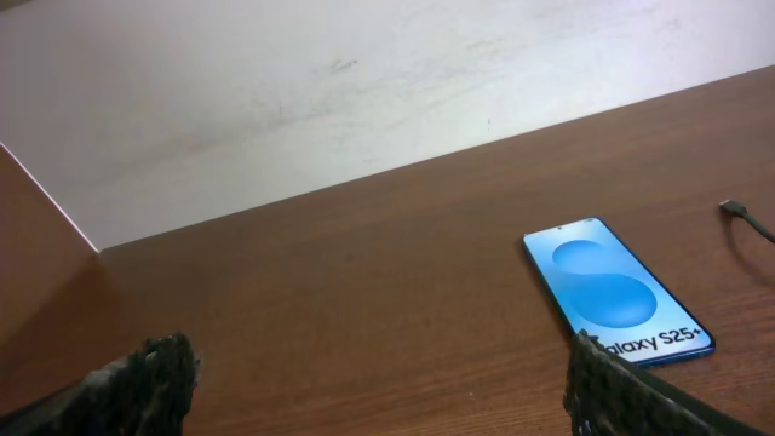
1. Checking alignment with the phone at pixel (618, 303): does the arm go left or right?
Right.
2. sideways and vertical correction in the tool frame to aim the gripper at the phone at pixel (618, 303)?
Move 16.8 cm to the right and 10.9 cm down.
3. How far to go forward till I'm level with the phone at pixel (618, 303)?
Roughly 15.9 cm ahead of the tips.
